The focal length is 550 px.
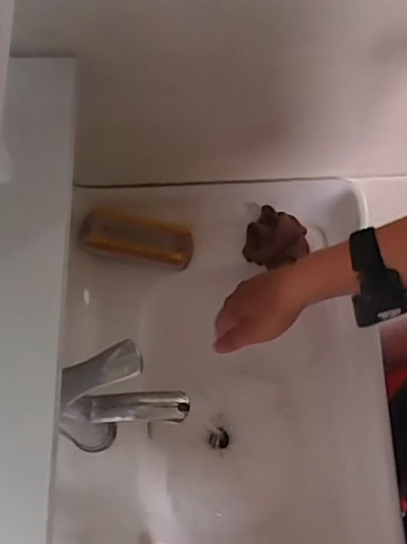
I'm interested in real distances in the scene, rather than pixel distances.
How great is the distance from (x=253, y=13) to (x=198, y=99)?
4.26 inches

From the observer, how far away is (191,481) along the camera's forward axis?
0.67 metres

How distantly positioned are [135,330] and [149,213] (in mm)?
154

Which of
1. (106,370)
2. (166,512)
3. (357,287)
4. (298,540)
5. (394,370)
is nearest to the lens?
(106,370)

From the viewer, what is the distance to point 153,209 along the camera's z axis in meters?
0.71

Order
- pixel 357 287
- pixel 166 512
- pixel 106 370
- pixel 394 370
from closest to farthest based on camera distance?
pixel 106 370
pixel 357 287
pixel 166 512
pixel 394 370

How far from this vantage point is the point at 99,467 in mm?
611

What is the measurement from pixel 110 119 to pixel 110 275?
199 millimetres

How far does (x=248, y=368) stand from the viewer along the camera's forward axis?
2.479 ft

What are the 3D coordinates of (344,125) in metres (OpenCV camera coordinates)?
(0.159, -0.160, 0.632)

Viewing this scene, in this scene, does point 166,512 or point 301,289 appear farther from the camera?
point 166,512

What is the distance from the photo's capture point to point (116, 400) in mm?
523

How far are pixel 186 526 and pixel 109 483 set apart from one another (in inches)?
4.85

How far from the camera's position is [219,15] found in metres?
0.50

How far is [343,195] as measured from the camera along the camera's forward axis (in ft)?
2.30

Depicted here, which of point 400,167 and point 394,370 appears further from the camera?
point 394,370

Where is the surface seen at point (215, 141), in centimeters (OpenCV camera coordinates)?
(1.6, -14.3, 64.4)

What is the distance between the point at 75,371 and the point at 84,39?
0.946 ft

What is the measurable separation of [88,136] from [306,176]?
0.873 feet

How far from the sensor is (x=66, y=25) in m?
0.51

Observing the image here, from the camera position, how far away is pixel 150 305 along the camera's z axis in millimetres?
730

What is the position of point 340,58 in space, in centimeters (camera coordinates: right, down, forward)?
(12.9, -19.6, 53.9)

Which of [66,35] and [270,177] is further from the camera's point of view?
[270,177]
